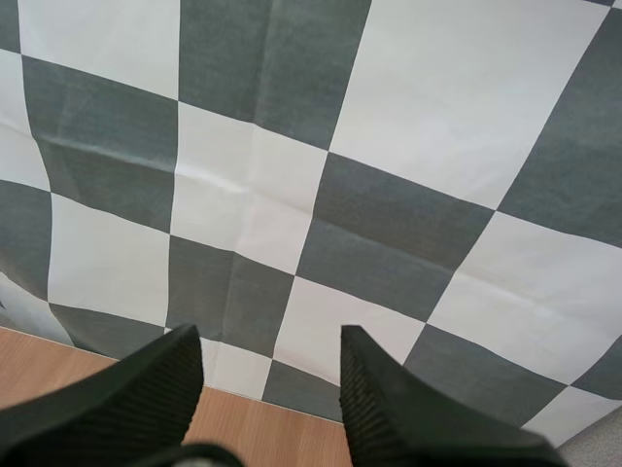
**For this image, determine the depth of the spot at (315, 275). [millimetres] Roughly is fine.**
From the lens, the spot at (315, 275) is about 434 mm away.

**Need to know how much deeper the spot at (476, 120) is than the spot at (143, 430). [millimetres] Roughly is fine.**
The front-to-back separation from the spot at (143, 430) back to the spot at (476, 120) is 217 mm.

**The spot at (214, 53) further away than the spot at (8, 267)?**
No

**Need the farther of the spot at (353, 284) and the spot at (103, 422) from the camera.**
Out of the spot at (353, 284) and the spot at (103, 422), the one further from the camera is the spot at (353, 284).

**Measure how far the spot at (103, 422) and the spot at (353, 284) are from each other. [millimetres] Roughly is fine.**
The straight-line distance between the spot at (103, 422) and the spot at (353, 284) is 361 mm.

**Could you tell me how far apart the spot at (214, 53) and the spot at (315, 275) really are, in millimetres? Roughly is fine.**
The estimated distance from the spot at (315, 275) to the spot at (214, 53) is 248 mm.

